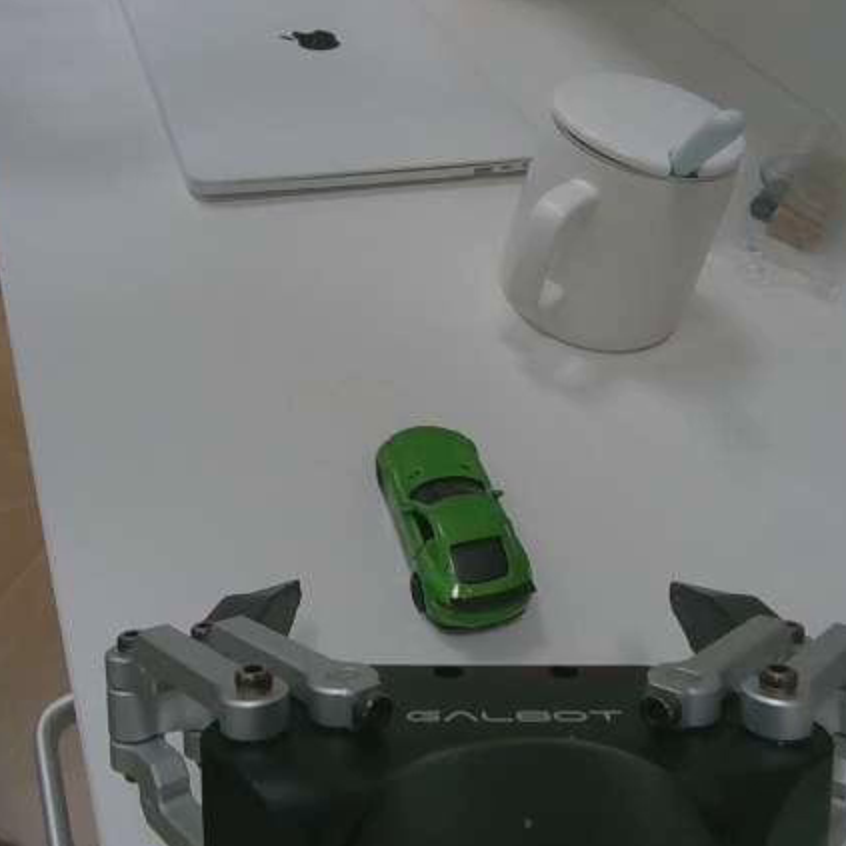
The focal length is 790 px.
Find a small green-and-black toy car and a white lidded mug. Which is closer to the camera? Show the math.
Small green-and-black toy car: pixel (453, 527), depth ≈ 25.6 cm
White lidded mug: pixel (621, 215), depth ≈ 31.4 cm
Compare the depths: 25.6 < 31.4
Closer to the camera: small green-and-black toy car
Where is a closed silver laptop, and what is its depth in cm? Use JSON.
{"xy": [327, 73], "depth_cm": 48.5}
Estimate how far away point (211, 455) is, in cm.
29.0
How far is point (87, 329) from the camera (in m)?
0.32
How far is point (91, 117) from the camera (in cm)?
42.9
